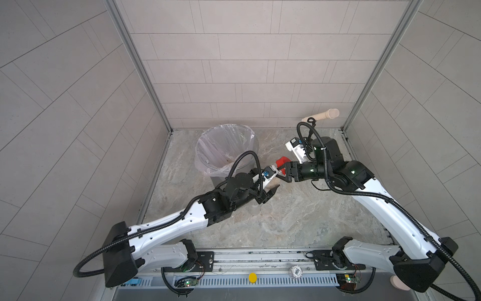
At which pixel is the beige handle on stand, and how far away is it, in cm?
(331, 113), 87.0 cm
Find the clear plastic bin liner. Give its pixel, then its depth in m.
(217, 147), 0.889 m
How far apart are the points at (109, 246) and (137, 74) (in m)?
0.828
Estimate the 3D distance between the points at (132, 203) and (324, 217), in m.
0.897
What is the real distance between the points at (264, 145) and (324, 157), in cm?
64.6
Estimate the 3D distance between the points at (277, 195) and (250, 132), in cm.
35.6
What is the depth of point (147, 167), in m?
0.977
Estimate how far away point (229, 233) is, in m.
0.817
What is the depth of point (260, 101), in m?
1.120
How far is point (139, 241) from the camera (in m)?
0.410
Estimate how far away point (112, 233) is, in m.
0.412
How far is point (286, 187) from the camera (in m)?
0.964
